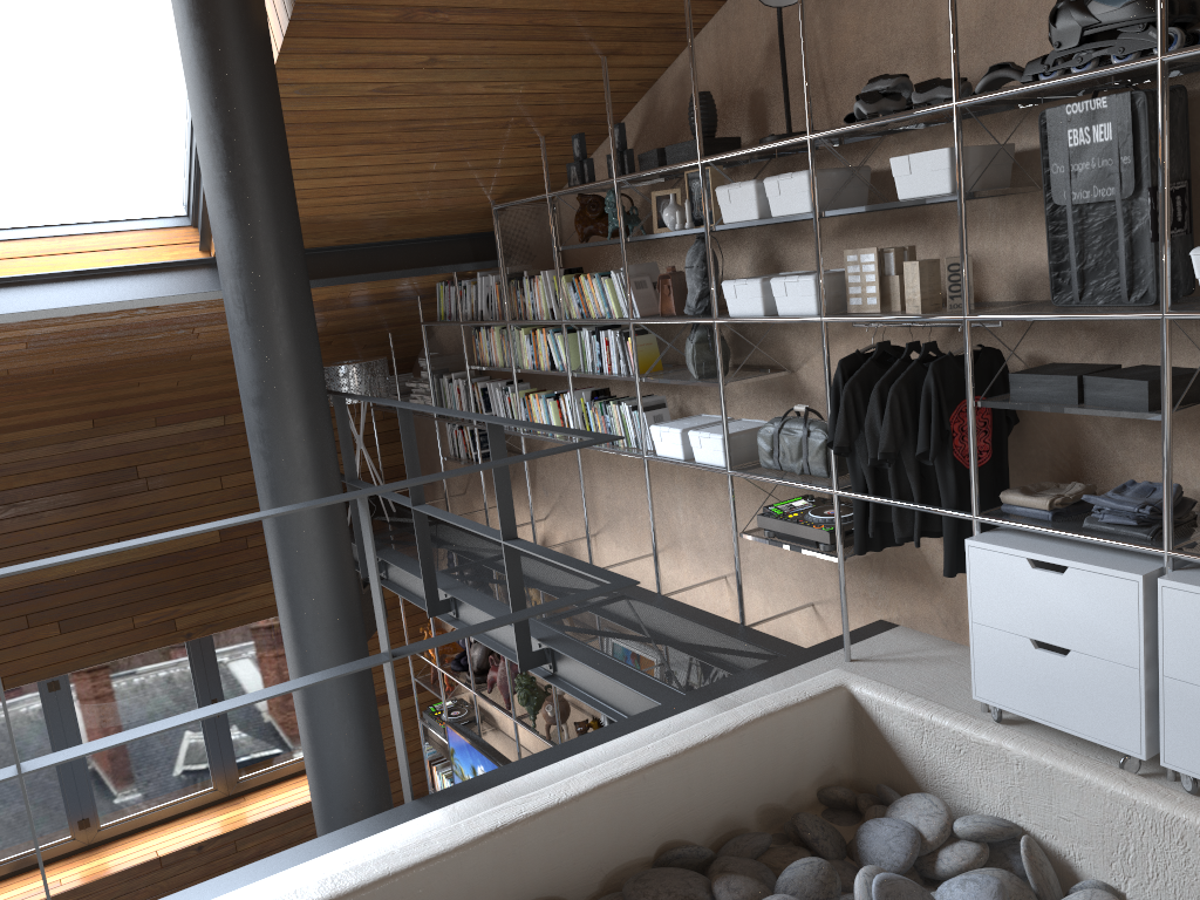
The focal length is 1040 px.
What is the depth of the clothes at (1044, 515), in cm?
297.2
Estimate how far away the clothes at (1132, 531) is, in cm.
275.0
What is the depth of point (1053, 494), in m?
2.933
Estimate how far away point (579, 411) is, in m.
4.973
